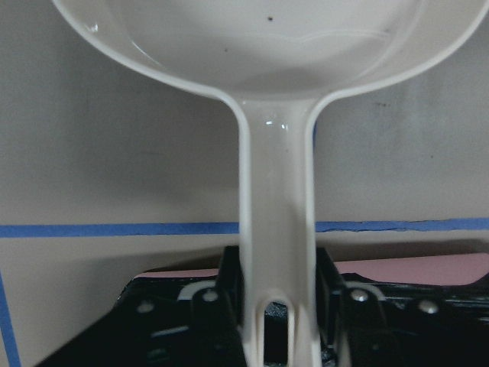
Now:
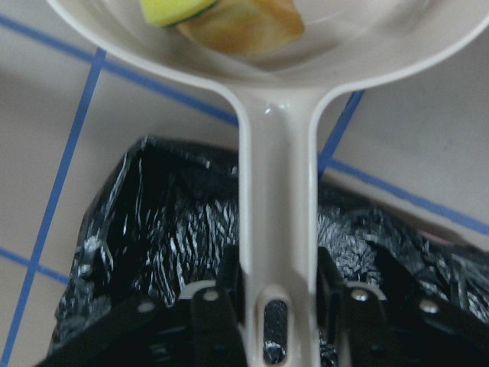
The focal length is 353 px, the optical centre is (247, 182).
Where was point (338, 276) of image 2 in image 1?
on the gripper
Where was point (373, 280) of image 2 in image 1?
hidden
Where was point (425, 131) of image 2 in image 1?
[402, 145]
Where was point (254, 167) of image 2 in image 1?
moved
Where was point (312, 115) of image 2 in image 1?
moved
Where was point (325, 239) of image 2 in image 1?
hidden
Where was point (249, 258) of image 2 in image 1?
moved
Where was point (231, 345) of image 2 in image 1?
on the gripper
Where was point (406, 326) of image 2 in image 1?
on the gripper
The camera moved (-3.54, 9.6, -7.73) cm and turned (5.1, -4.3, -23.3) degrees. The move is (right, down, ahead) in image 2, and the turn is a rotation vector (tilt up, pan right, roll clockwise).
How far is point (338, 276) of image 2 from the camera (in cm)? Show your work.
In image 1: it moves with the camera, so can't triangulate
Depth ≈ 12.7 cm
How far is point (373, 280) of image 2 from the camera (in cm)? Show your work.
In image 1: hidden, so can't triangulate
Depth ≈ 30.7 cm
